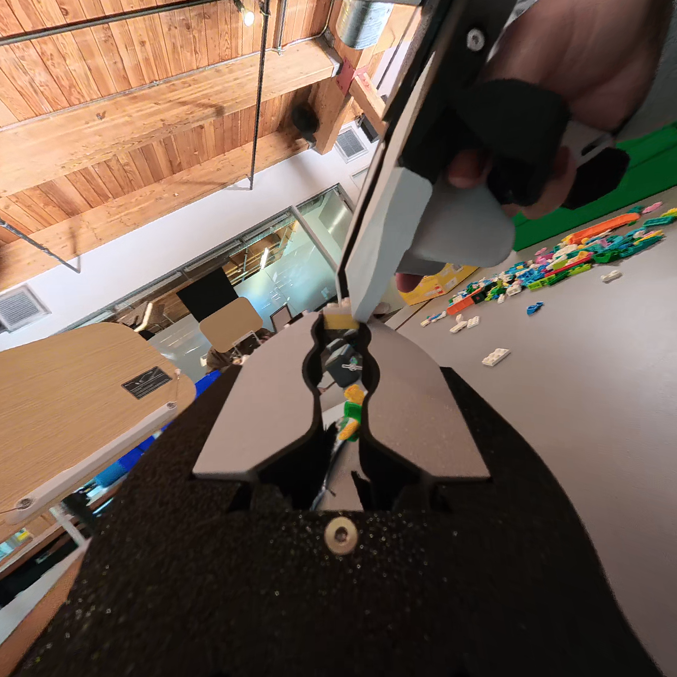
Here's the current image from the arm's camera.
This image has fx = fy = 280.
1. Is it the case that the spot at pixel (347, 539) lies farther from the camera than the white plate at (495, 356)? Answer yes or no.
No.
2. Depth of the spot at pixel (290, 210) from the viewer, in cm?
Somewhere near 438.2 centimetres.
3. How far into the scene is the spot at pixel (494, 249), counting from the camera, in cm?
11.2 centimetres or so.
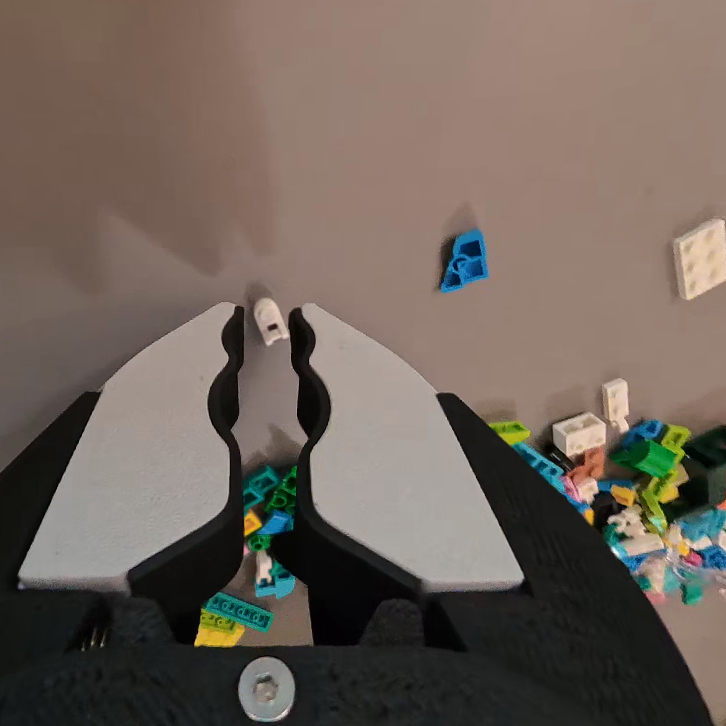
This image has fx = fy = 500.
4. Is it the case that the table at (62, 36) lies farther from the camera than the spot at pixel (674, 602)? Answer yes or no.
No.
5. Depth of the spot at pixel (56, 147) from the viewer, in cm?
Somewhere near 11.4 centimetres.
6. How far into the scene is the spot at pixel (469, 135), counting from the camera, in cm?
15.2 centimetres or so.
